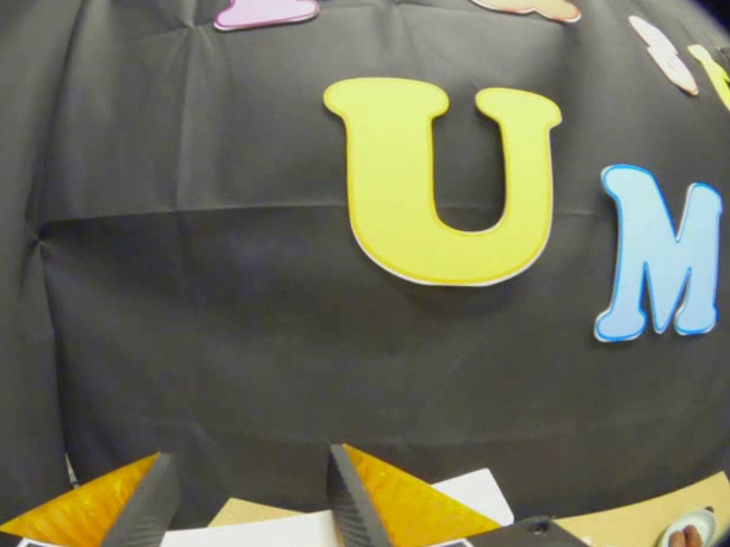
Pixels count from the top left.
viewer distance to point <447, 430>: 0.499 m
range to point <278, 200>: 0.481 m
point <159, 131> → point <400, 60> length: 0.375 m
